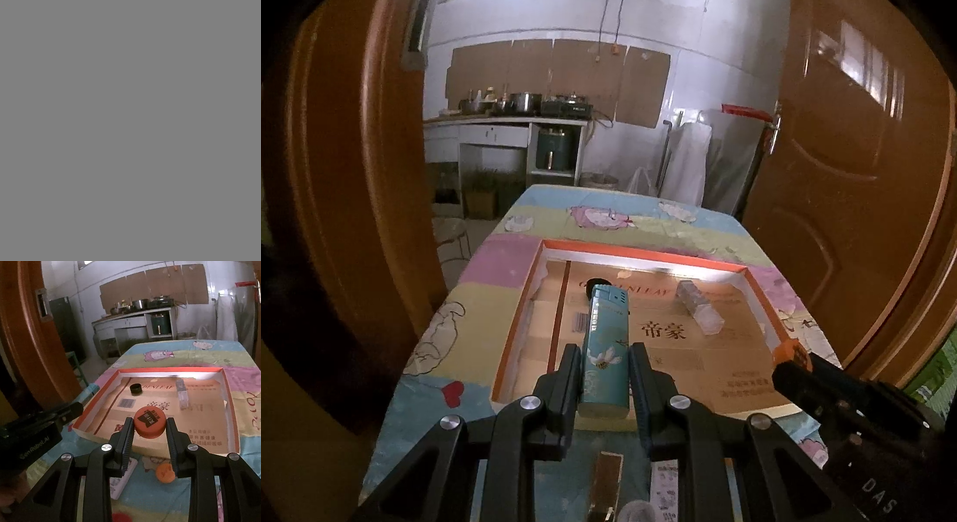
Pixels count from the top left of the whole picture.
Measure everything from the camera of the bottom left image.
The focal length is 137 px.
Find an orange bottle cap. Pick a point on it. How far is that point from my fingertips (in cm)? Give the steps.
Where the fingertips would meet: pixel (152, 423), depth ≈ 12.9 cm
Orange bottle cap: pixel (149, 422), depth ≈ 11.7 cm
Forward = object depth - fingertip depth = 11.7 - 12.9 = -1.2 cm
Right of the fingertips ≈ -0.2 cm
Down from the fingertips ≈ -0.4 cm
Straight-line distance = sqrt(forward^2 + right^2 + down^2) = sqrt((-1.2)^2 + (-0.2)^2 + (-0.4)^2) = 1.3 cm
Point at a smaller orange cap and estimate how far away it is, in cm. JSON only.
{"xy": [164, 473], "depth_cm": 16.3}
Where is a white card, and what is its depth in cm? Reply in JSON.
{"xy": [124, 480], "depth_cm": 16.5}
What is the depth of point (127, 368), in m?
0.480
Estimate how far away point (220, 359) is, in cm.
41.8
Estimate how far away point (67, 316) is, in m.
2.075
